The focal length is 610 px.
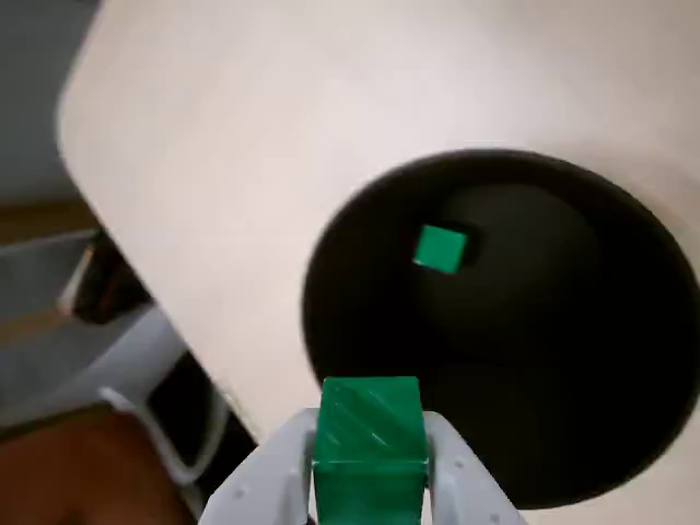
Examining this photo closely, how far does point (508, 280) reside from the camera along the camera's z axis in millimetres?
271

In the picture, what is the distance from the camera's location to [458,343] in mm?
291

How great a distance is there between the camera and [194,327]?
37.3 cm

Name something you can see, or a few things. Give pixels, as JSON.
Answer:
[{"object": "black pot", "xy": [570, 383]}, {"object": "green block", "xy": [369, 431]}]

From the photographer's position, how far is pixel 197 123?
32.7 cm

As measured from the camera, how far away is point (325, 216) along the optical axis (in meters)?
0.306

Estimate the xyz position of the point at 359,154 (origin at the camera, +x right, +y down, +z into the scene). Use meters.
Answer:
(-0.017, -0.050, 0.288)

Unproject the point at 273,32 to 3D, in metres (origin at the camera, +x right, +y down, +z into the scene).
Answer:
(-0.063, -0.120, 0.293)

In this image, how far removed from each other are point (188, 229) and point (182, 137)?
57 mm

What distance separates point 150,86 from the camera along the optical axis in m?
0.340

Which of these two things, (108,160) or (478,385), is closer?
(478,385)

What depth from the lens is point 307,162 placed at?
0.989ft

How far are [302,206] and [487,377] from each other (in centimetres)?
12.9

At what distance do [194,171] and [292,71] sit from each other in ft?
0.299

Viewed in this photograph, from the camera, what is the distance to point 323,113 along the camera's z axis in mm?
290

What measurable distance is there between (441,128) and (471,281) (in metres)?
0.072
